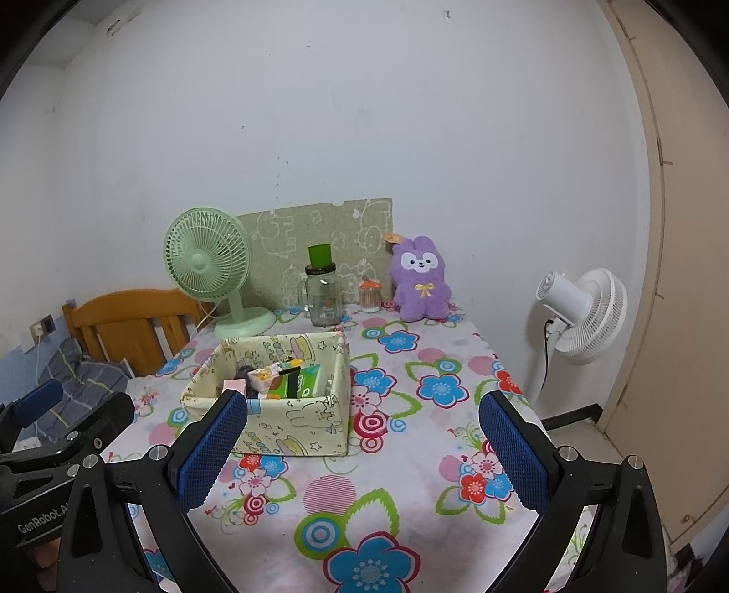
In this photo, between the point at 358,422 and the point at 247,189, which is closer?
the point at 358,422

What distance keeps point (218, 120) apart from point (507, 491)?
1.00 m

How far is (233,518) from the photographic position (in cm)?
22.1

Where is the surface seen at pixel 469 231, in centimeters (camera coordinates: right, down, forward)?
(29.6, -22.5, 71.7)

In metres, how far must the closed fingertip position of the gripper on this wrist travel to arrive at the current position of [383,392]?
0.31

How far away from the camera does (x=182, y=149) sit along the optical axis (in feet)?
1.99

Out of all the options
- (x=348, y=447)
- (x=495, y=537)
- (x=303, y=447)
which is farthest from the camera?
(x=348, y=447)

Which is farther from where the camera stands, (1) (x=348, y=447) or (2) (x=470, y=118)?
(2) (x=470, y=118)

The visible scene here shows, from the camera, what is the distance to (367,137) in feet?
2.05

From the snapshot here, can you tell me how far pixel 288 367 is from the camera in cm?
36.8

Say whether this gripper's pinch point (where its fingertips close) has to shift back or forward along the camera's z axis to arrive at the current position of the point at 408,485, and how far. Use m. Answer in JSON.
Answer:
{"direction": "forward", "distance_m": 0.134}

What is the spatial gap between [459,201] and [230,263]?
59.6 cm

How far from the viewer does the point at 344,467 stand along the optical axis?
29.4 centimetres

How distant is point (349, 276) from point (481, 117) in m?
0.60

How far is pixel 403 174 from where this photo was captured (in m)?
0.66

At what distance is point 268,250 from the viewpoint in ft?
2.44

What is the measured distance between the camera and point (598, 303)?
1.786 feet

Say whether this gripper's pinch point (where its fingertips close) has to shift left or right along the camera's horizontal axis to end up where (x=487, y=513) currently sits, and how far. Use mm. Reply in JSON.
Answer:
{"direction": "right", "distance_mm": 127}

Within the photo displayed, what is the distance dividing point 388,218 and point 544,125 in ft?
1.96

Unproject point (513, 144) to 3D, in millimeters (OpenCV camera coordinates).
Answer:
(432, -480, 611)

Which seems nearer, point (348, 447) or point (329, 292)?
point (348, 447)

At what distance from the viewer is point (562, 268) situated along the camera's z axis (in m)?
0.75

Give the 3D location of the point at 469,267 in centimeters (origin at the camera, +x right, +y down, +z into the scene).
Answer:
(30.5, -12.7, 75.6)

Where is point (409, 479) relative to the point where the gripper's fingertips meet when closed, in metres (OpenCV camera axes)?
(0.052, 0.150, 0.142)

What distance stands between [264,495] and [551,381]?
111.0 centimetres

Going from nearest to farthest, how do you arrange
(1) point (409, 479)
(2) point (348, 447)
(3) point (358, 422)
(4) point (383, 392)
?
(1) point (409, 479) → (2) point (348, 447) → (3) point (358, 422) → (4) point (383, 392)

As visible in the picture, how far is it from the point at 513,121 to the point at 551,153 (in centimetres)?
16.1
